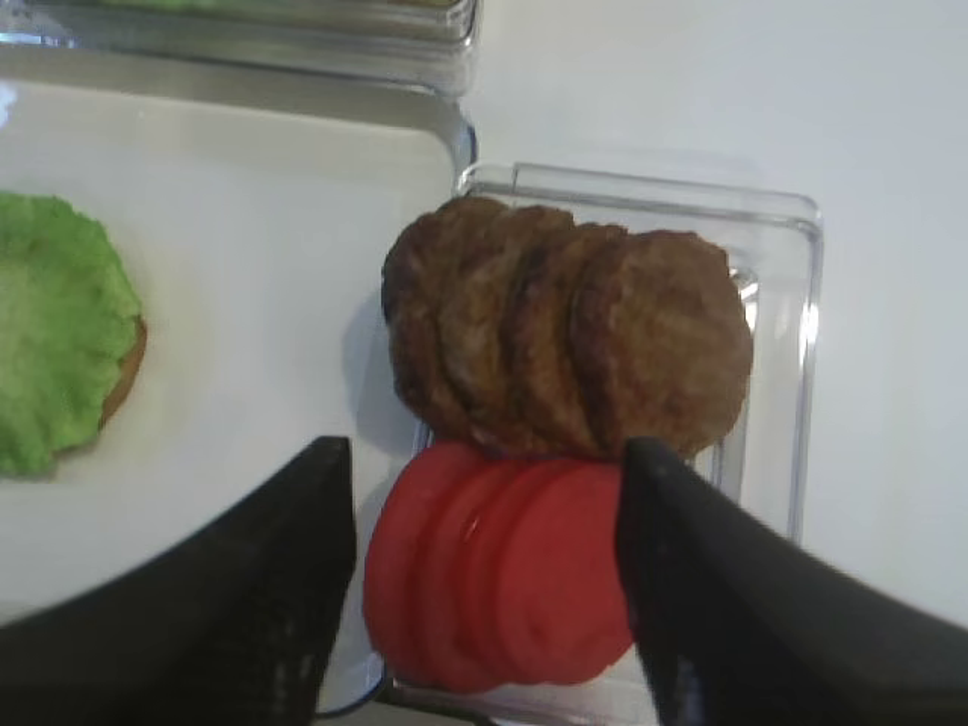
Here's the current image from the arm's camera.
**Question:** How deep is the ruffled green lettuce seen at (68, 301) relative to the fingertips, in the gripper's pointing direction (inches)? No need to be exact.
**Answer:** I'd say 7 in.

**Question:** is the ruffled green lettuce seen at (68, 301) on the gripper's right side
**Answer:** no

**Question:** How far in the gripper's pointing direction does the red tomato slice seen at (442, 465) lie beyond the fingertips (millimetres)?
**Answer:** Still 117 mm.

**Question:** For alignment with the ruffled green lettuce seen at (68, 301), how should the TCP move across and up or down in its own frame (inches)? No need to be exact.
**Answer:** The gripper should go 7 in left and 1 in down.

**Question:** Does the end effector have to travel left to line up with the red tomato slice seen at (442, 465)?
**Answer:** yes

